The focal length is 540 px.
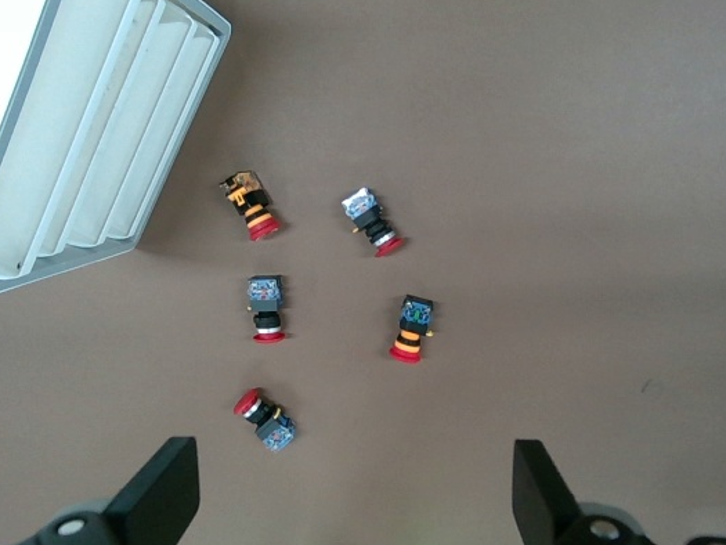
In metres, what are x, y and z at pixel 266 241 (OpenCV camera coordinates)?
(-0.115, -0.037, 0.647)

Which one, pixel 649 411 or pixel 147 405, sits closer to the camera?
pixel 649 411

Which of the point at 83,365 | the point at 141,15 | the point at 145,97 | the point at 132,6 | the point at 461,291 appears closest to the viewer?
the point at 132,6

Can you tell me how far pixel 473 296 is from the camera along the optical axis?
2.110ft

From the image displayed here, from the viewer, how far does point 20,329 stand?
2.264 feet

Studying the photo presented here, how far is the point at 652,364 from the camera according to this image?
64.5 centimetres

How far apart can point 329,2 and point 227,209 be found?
0.26 metres

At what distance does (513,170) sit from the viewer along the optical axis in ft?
2.00

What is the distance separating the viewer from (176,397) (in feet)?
2.28

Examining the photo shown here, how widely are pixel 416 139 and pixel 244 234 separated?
233mm

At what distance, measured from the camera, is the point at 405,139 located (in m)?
0.61

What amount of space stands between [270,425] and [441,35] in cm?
50.3

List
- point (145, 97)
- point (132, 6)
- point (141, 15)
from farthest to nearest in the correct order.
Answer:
point (145, 97) > point (141, 15) > point (132, 6)

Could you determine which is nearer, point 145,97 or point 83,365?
point 145,97

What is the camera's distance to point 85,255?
54.8 centimetres

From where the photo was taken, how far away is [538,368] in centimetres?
65.6

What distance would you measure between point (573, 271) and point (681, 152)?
181 mm

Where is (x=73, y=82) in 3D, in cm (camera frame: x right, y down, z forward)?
(-21.1, -13.9, 39.7)

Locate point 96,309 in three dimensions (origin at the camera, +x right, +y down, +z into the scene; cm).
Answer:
(-33.0, 4.5, 67.8)

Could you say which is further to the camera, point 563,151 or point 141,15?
point 563,151

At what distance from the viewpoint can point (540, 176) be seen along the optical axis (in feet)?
2.00

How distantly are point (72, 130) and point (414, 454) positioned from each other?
1.718ft

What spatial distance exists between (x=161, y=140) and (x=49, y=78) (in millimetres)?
217
